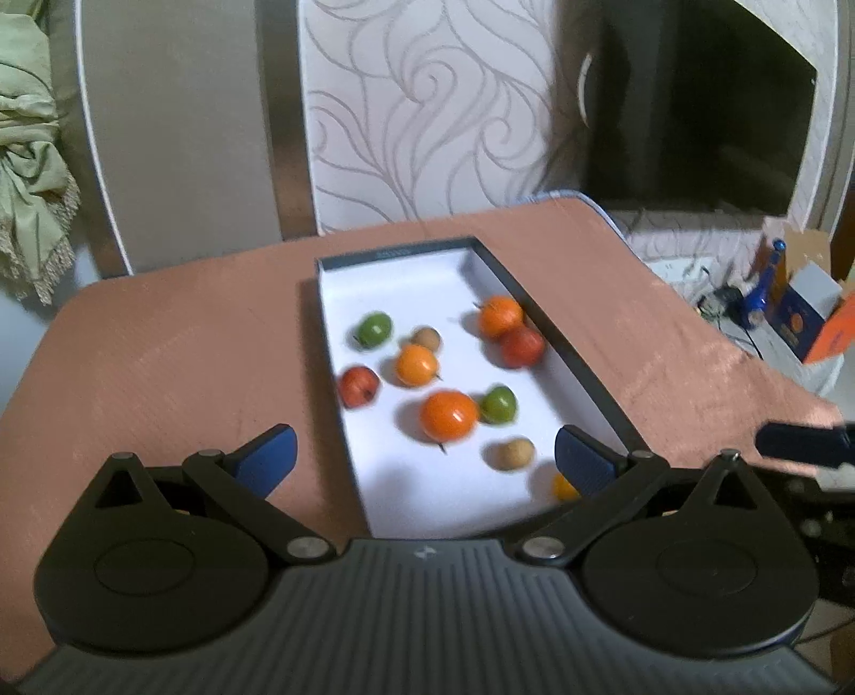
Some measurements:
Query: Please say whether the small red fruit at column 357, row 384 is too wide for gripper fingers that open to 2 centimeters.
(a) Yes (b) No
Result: (a)
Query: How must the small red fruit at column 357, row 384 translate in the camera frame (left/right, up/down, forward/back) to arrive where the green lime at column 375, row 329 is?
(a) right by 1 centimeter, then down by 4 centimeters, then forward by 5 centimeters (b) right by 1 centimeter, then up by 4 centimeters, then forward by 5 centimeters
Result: (b)
